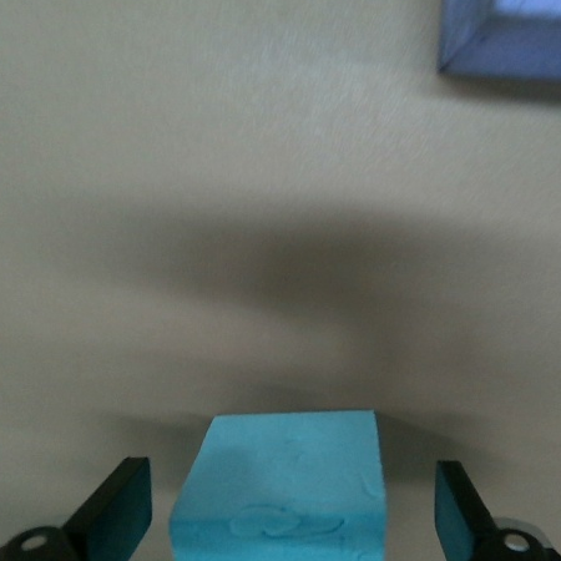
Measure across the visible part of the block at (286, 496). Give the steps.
Real span ≈ 5.9 cm
Edge pixels: (180, 496), (384, 496)
Span in the image = 384 − 180 = 204 px
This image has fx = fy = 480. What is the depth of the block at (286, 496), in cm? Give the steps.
Distance from the camera = focal length × real span / span in the image = 480 × 5.9 / 204 = 13.9 cm
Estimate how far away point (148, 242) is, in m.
0.170
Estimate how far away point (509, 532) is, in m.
0.107
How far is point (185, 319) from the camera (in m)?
0.176
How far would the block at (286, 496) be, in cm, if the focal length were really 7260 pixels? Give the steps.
Distance from the camera = focal length × real span / span in the image = 7260 × 5.9 / 204 = 210.0 cm
